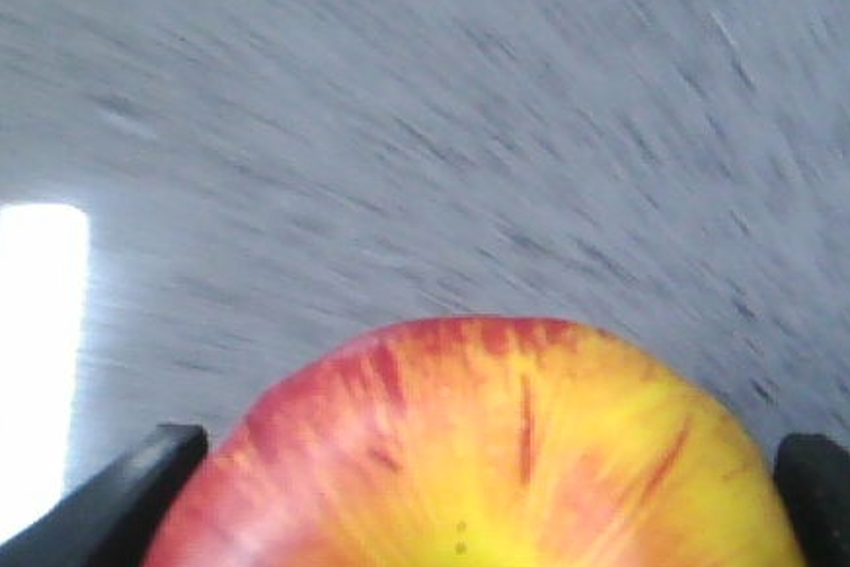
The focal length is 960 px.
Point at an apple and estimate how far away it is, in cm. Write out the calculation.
Pixel: (484, 534)
Edges: (156, 537), (792, 537)
Size in pixels = 792 - 156 = 636 px
Physical size ≈ 6.0 cm
Distance = focal length · physical size / size in pixels = 960 · 6.0 / 636 = 9.1 cm
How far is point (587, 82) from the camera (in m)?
0.214
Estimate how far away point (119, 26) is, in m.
0.221
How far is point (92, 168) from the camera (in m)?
0.214
